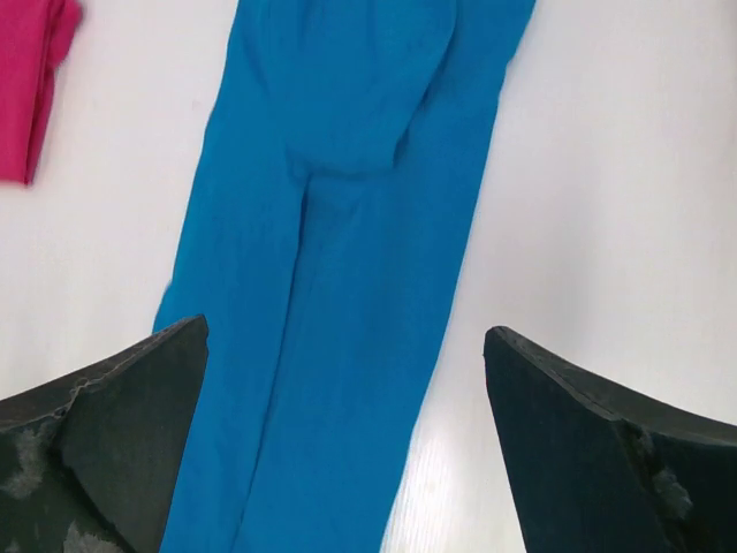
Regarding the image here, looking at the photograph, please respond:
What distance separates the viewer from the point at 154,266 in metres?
0.421

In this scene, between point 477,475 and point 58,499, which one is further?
point 477,475

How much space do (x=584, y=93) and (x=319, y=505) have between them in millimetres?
367

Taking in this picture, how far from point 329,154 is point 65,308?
271 millimetres

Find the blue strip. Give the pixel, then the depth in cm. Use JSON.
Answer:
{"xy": [346, 265], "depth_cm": 39.0}

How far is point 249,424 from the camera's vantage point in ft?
1.251

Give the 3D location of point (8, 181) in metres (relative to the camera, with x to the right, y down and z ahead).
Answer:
(-0.338, -0.089, 0.453)

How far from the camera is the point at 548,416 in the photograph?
0.335 feet

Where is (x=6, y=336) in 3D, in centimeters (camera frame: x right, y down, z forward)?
(-32.8, 5.5, 43.6)

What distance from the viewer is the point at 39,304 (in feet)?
1.427

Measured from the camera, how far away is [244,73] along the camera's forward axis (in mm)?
429

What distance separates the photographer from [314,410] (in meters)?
0.375

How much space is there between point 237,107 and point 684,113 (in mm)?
349

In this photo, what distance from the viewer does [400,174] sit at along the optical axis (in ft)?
1.292

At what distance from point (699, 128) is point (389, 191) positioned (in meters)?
0.228

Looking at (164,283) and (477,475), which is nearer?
(477,475)

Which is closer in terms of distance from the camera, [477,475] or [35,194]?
[477,475]

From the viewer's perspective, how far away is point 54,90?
0.469 meters
